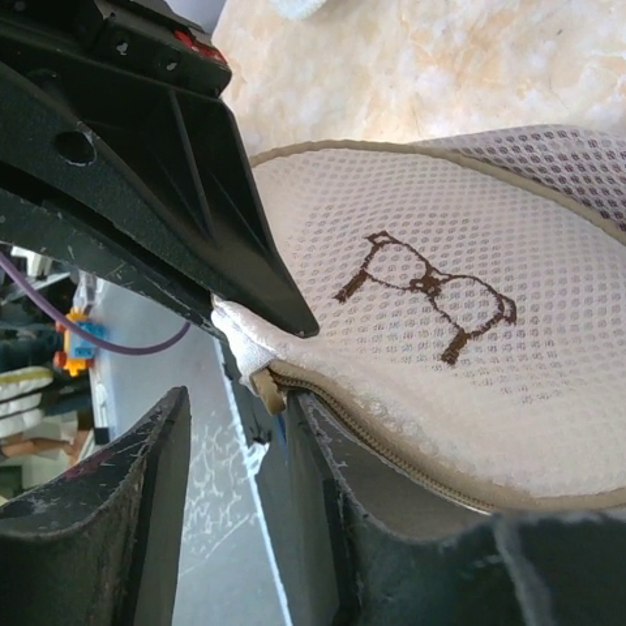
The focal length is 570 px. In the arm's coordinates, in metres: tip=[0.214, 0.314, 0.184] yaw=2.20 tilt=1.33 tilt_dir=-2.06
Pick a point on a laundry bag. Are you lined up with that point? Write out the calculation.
Laundry bag: at (548, 273)
Where the gripper would land if lowered vertically: (598, 406)
Gap right in the picture ≈ 0.026 m, ignoring height (the point only appears left of the landing spot because of the viewpoint)
Gap up in the picture ≈ 0.042 m
Picture right, in the arm's axes = (cos(yaw), sin(yaw)) = (cos(2.20), sin(2.20)) = (-0.589, 0.808)
Picture up, in the arm's axes = (-sin(yaw), cos(yaw)) = (-0.808, -0.589)
Move = gap right × picture right + gap up × picture up = 0.026 × (-0.589, 0.808) + 0.042 × (-0.808, -0.589) = (-0.049, -0.004) m
Target = tip + move = (0.214, 0.314) + (-0.049, -0.004) = (0.165, 0.310) m
Distance to move = √((-0.049)² + (-0.004)²) = 0.049 m
Lined up (within 0.02 m)? 0.049 ≥ 0.02, so no
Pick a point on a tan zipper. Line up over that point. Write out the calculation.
Tan zipper: at (271, 381)
Where the gripper would land if lowered vertically: (598, 406)
Gap right in the picture ≈ 0.012 m, ignoring height (the point only appears left of the landing spot because of the viewpoint)
Gap up in the picture ≈ 0.003 m
Picture right, in the arm's axes = (cos(yaw), sin(yaw)) = (cos(2.20), sin(2.20)) = (-0.589, 0.808)
Picture up, in the arm's axes = (-sin(yaw), cos(yaw)) = (-0.808, -0.589)
Move = gap right × picture right + gap up × picture up = 0.012 × (-0.589, 0.808) + 0.003 × (-0.808, -0.589) = (-0.009, 0.008) m
Target = tip + move = (0.214, 0.314) + (-0.009, 0.008) = (0.205, 0.322) m
Distance to move = √((-0.009)² + 0.008²) = 0.012 m
Lined up before moving (within 0.02 m)? 0.012 < 0.02, so yes
